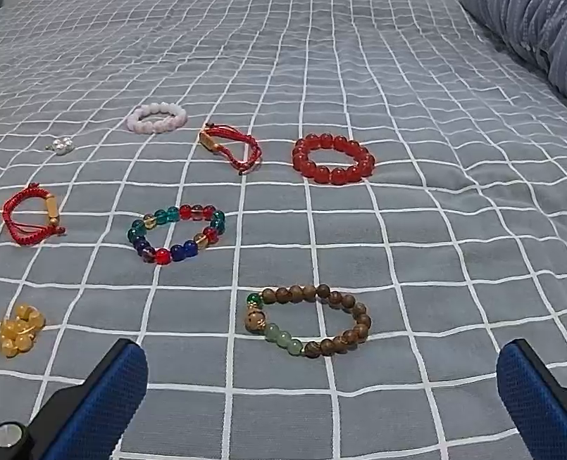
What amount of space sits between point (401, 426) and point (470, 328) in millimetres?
80

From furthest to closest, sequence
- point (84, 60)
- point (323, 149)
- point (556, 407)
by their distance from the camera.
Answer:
1. point (84, 60)
2. point (323, 149)
3. point (556, 407)

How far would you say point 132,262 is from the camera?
0.890ft

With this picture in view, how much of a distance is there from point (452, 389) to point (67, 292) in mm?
230

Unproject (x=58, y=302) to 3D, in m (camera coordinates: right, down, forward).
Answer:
(-0.140, 0.045, 0.240)

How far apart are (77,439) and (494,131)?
468mm

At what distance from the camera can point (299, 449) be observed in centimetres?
17.3

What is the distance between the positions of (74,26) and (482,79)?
94.2 centimetres

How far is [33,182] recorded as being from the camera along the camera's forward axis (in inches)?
13.52

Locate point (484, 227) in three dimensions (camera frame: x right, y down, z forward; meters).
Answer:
(0.148, -0.002, 0.297)

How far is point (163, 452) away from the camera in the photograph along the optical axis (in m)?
0.17

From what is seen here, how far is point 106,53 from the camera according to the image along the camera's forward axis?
2.385 feet

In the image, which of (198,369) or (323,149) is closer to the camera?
(198,369)

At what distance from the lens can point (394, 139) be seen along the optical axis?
40.7 cm

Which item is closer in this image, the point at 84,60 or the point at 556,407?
the point at 556,407

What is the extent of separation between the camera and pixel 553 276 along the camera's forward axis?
10.10 inches

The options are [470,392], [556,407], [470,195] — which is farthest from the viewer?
[470,195]

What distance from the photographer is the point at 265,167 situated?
0.36m

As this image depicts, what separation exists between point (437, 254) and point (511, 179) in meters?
0.13

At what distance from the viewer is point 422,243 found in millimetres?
287

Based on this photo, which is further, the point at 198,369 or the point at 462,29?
the point at 462,29

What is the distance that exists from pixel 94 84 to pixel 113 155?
0.26 m

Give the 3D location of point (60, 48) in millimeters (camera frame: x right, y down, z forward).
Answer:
(-486, -383, 785)
